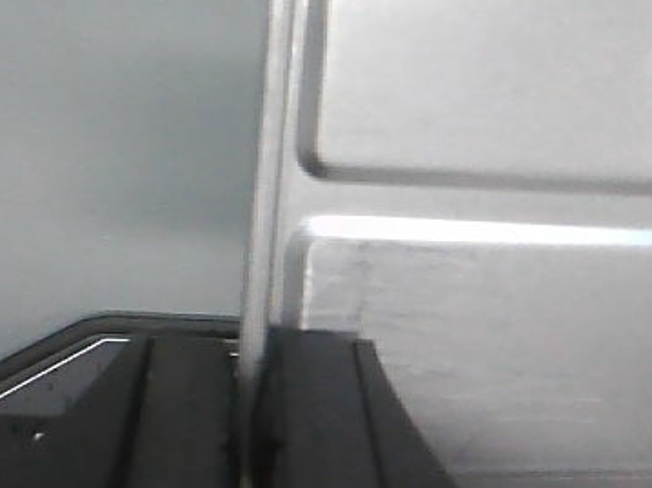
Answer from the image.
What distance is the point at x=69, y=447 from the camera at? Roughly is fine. 94 mm
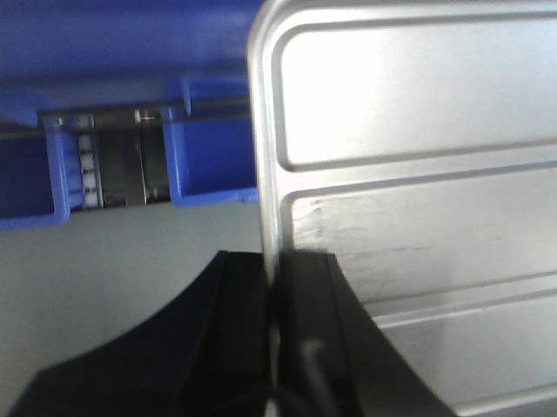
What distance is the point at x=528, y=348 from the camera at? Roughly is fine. 146 mm
